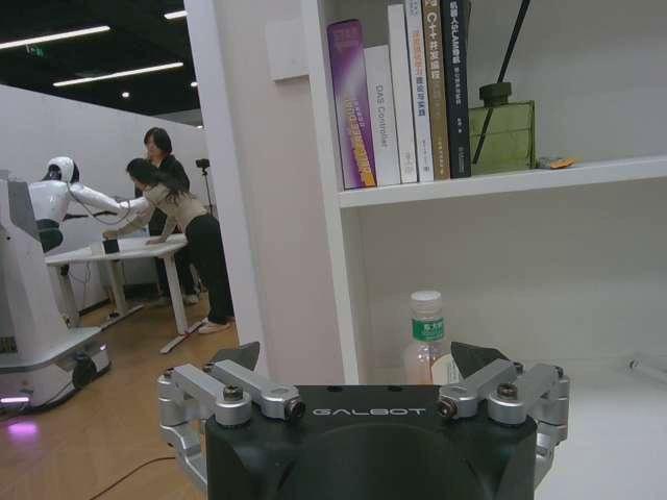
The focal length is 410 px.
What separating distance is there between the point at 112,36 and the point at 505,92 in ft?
22.514

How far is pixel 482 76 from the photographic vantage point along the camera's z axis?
654 mm

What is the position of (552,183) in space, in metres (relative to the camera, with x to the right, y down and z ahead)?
(0.238, -0.078, 0.447)

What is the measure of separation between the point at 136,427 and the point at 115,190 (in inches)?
122.00

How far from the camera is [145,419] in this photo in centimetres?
211.9

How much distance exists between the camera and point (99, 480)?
5.551 feet

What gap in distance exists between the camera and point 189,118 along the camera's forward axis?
593.3 cm

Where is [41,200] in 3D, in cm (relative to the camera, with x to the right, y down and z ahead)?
(-179.6, -33.2, 247.4)

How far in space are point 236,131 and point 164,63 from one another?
610.7 cm

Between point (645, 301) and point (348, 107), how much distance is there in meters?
0.597

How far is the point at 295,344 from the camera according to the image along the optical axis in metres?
0.812

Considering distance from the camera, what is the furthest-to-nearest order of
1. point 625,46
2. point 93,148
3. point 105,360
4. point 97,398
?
point 93,148
point 105,360
point 97,398
point 625,46

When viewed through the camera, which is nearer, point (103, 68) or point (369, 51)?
point (369, 51)

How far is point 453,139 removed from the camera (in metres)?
0.502

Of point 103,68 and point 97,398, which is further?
point 103,68

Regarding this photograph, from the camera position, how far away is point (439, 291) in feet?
2.409

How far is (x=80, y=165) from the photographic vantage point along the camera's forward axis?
13.023ft

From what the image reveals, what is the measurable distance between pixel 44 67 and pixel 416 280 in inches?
270.54

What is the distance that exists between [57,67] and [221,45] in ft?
21.338

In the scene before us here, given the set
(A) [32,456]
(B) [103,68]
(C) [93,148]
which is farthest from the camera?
(B) [103,68]

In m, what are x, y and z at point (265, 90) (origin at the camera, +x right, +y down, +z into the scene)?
(-0.124, -0.288, 0.714)

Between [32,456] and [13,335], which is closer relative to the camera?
[32,456]

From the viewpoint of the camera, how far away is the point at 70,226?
3.666 metres
